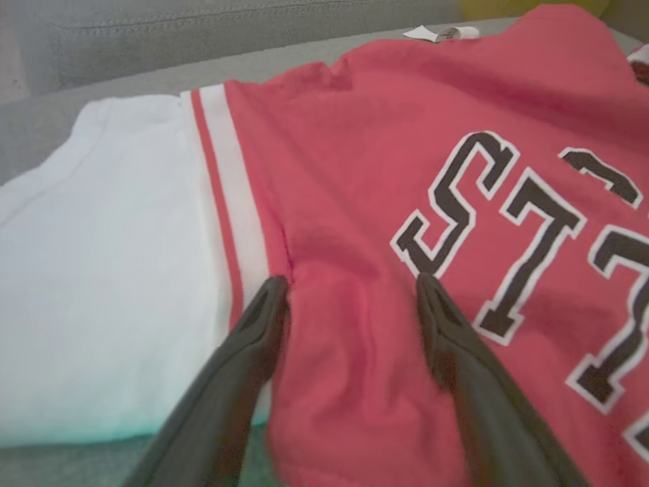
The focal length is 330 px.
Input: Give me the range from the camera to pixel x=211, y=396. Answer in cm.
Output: Somewhere near 6.7 centimetres.
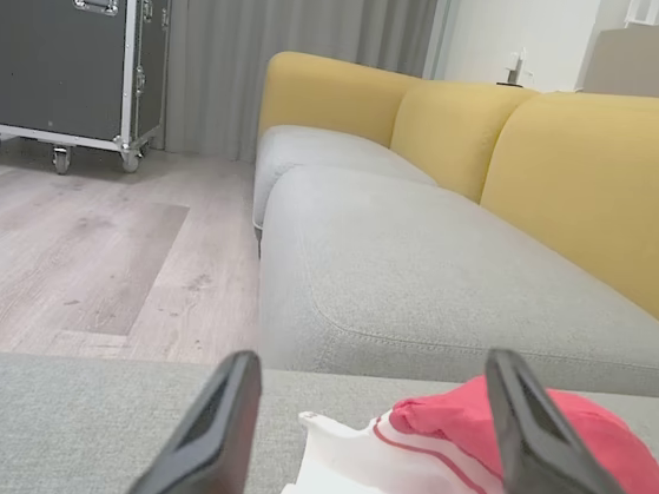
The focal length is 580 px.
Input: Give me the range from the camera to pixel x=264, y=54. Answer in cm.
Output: Somewhere near 352.9 centimetres.
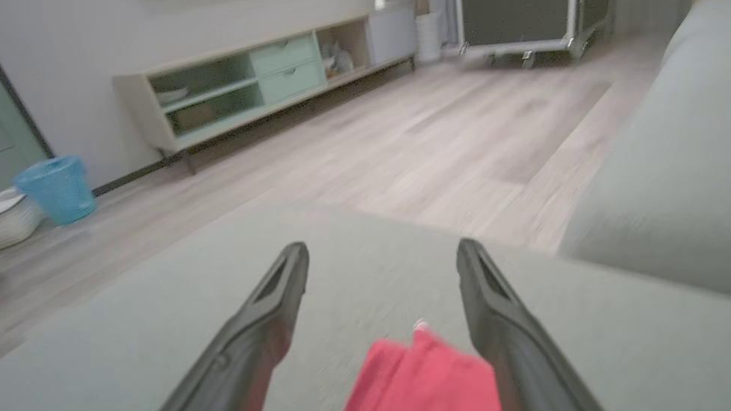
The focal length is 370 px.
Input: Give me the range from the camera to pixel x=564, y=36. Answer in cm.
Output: Somewhere near 209.8 centimetres.
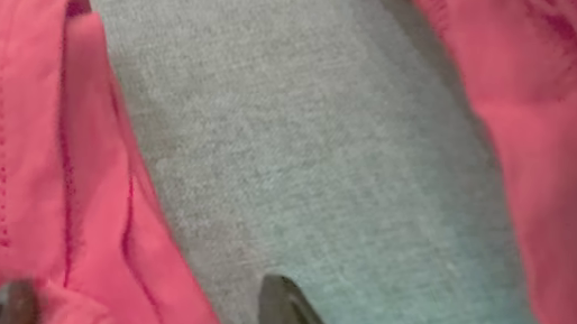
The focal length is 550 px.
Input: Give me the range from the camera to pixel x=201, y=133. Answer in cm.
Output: Somewhere near 12.8 centimetres.
